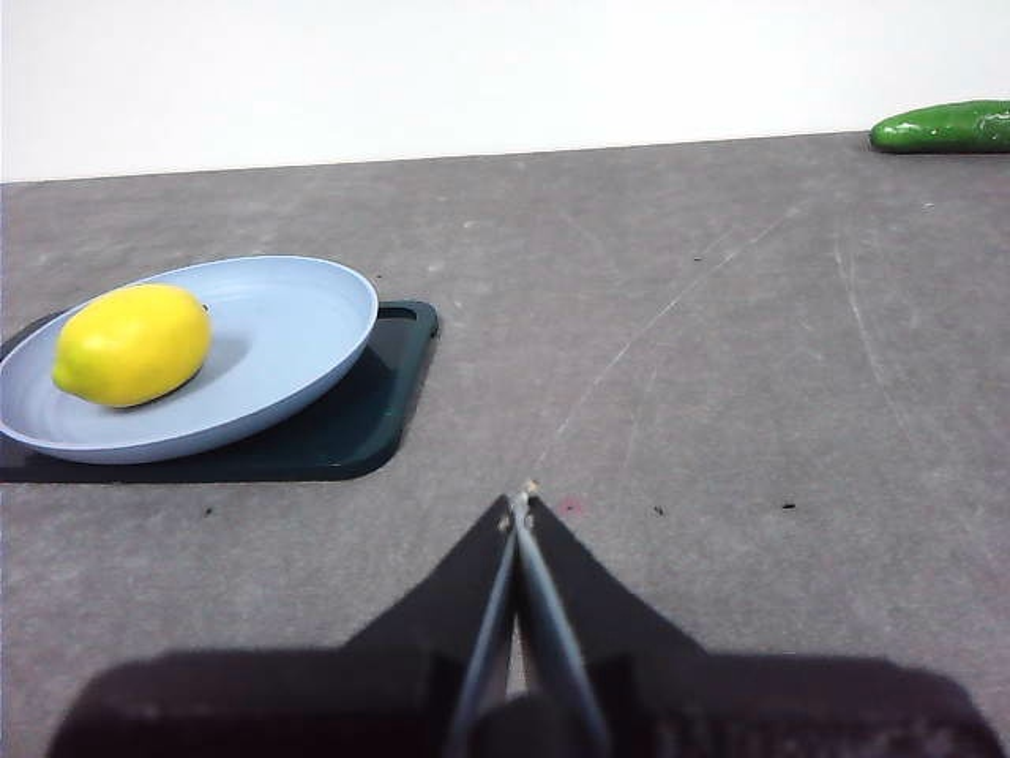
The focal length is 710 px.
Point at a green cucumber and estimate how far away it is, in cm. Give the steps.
Pixel: (976, 125)
Edges: (939, 105), (939, 152)
Span in the image = 152 - 105 = 47 px
Real span: about 4.3 cm
Depth = focal length * real span / span in the image = 710 * 4.3 / 47 = 65.0 cm
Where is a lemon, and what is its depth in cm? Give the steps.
Pixel: (134, 343)
Edges: (131, 286), (131, 405)
Span in the image = 405 - 286 = 119 px
Real span: about 6.2 cm
Depth = focal length * real span / span in the image = 710 * 6.2 / 119 = 37.0 cm
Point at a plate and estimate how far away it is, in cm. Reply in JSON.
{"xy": [292, 319], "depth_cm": 43.2}
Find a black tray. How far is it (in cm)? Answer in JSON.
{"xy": [349, 433], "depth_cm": 34.9}
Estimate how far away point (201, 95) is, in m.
0.734
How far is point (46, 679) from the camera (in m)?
0.250
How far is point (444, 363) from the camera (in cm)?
40.9
